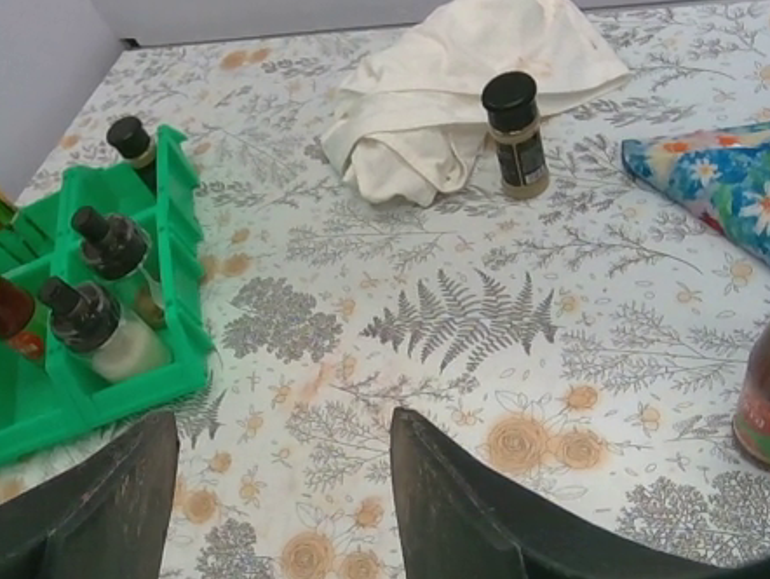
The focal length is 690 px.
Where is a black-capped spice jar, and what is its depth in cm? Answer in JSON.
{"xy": [509, 95], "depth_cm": 51.6}
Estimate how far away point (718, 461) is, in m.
0.423
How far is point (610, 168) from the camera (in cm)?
57.1
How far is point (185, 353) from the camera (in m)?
0.581
